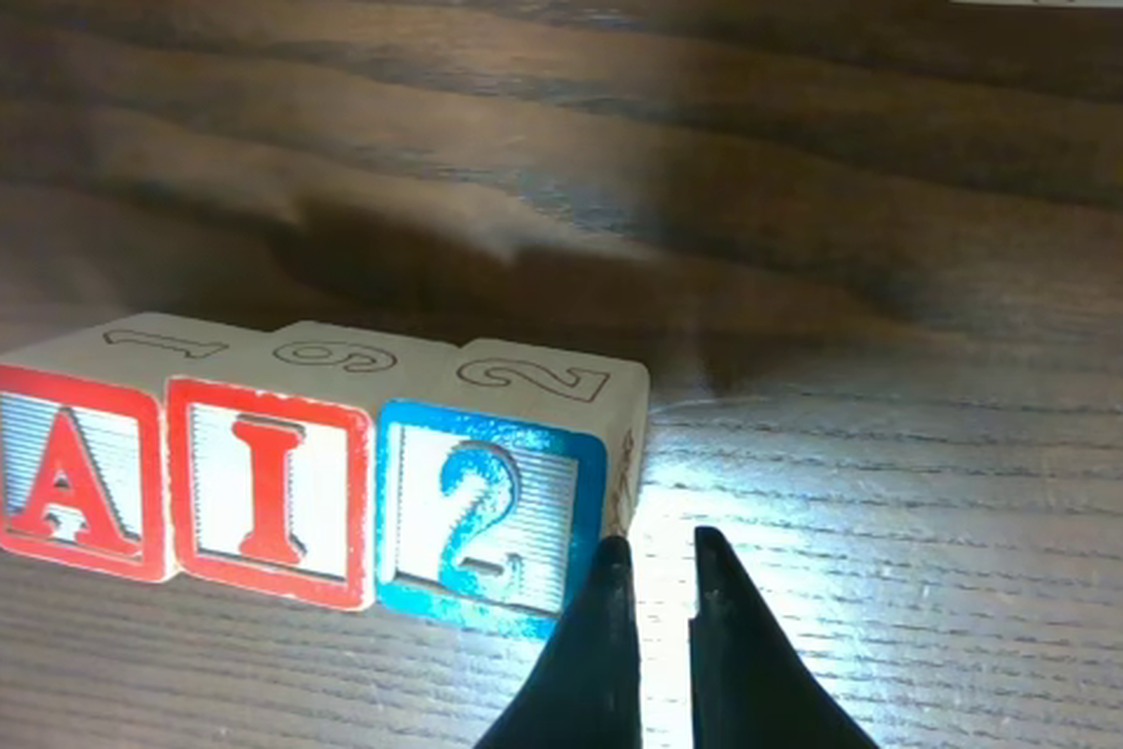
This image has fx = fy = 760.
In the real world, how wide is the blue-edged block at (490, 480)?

2.8 cm

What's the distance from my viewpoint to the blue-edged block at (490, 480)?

9.2 cm

